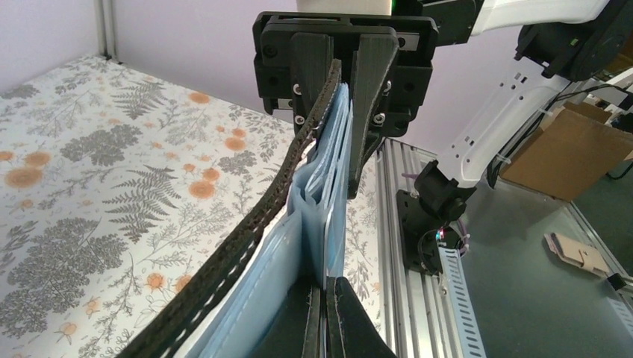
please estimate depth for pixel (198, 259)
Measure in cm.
44.4cm
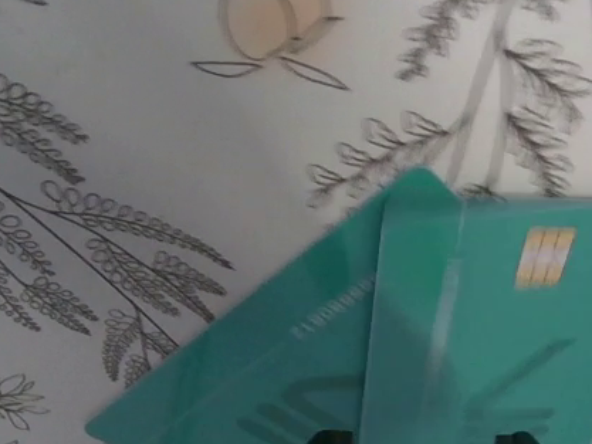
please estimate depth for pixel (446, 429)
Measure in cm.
12.5cm
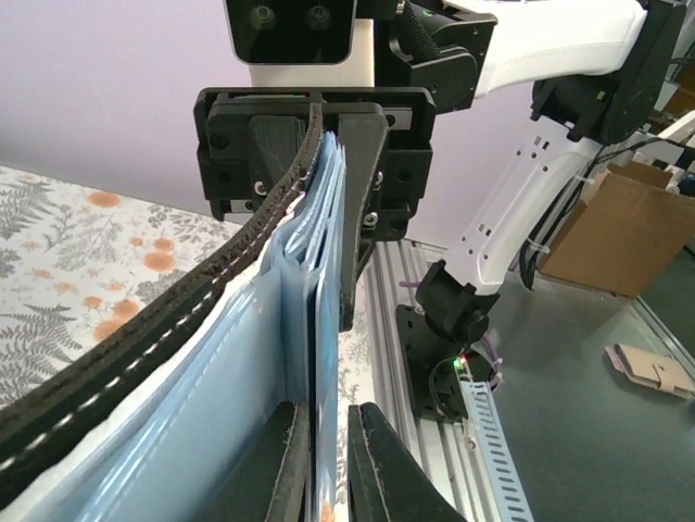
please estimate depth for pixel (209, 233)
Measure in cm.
73.6cm
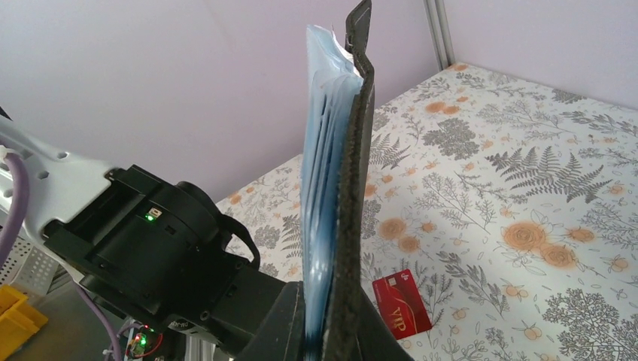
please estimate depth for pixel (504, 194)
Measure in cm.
45.2cm
